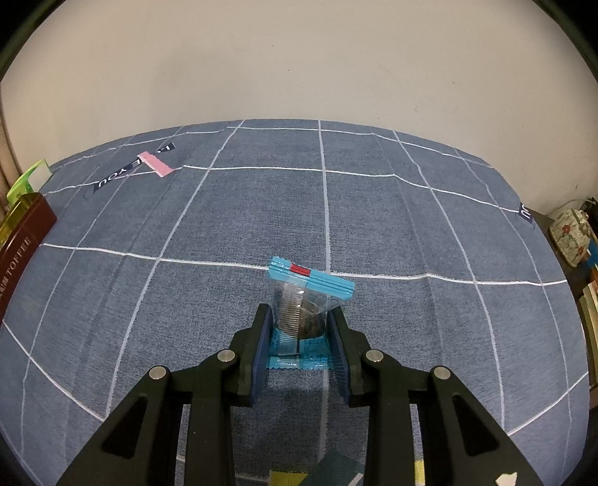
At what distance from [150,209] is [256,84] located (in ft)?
0.861

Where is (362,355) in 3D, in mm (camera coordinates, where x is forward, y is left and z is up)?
(77, -24, -37)

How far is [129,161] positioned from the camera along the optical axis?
0.859 ft

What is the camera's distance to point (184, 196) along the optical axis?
199 millimetres

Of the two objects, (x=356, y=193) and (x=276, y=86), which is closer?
(x=356, y=193)

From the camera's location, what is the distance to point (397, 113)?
30.8cm

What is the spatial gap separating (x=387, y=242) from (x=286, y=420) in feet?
0.456

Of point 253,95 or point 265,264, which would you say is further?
point 253,95

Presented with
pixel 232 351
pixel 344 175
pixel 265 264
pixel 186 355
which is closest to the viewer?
pixel 232 351

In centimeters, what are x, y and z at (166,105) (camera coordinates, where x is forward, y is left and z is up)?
(30.8, 24.5, 27.5)

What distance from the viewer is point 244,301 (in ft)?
0.439

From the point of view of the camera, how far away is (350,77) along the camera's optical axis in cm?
27.4

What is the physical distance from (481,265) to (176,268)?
248 mm

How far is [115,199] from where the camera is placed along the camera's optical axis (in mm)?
201

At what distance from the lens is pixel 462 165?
284 mm

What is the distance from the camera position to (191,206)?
0.189m

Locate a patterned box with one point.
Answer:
(572, 235)

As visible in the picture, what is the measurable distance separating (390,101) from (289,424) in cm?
41.9
